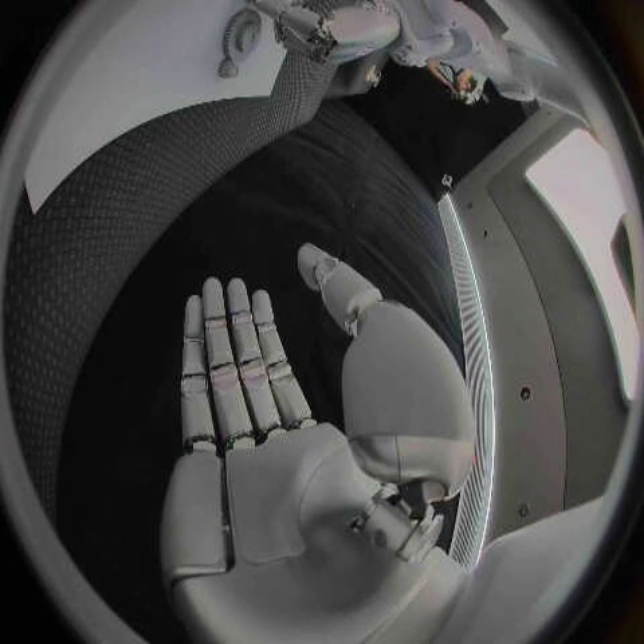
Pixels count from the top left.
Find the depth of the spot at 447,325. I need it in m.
1.400 m
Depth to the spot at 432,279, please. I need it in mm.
1466 mm
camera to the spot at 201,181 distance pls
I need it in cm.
22.5 cm
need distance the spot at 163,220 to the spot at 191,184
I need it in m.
0.062 m
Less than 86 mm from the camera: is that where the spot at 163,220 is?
no
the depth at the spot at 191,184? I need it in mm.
204 mm
